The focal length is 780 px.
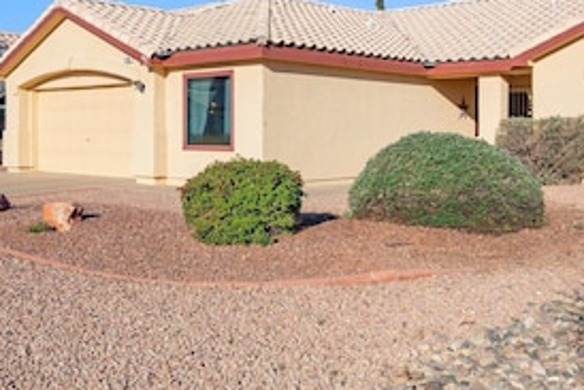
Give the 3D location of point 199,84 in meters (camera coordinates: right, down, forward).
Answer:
(-2.16, -2.60, 18.23)

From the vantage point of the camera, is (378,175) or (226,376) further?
(378,175)

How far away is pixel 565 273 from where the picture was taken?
7985 mm

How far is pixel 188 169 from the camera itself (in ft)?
60.4

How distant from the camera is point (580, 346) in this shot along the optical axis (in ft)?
18.6

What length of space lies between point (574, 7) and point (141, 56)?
1182 cm

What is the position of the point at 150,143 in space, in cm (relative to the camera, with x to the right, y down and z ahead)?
(-336, -124, 1871)

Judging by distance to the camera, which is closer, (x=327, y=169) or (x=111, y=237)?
(x=111, y=237)

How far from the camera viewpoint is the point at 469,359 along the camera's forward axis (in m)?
5.66

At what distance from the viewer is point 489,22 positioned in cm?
2211

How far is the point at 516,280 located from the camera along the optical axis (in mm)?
7870

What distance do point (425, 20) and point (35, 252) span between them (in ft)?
56.2

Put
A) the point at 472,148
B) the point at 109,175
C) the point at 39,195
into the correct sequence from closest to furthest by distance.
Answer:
the point at 472,148
the point at 39,195
the point at 109,175

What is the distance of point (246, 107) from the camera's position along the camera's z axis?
1699 centimetres

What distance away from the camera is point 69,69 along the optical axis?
21208 millimetres

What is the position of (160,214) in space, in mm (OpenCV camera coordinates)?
(-2152, 302, 13033)

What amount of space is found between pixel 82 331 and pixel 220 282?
1.72 m

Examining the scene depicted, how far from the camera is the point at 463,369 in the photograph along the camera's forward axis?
548cm

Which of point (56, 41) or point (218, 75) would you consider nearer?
point (218, 75)

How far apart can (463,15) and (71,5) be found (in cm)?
1142

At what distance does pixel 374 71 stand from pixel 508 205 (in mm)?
9825

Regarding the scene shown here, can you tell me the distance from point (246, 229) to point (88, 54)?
12.5m

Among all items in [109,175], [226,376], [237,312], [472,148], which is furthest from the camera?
[109,175]
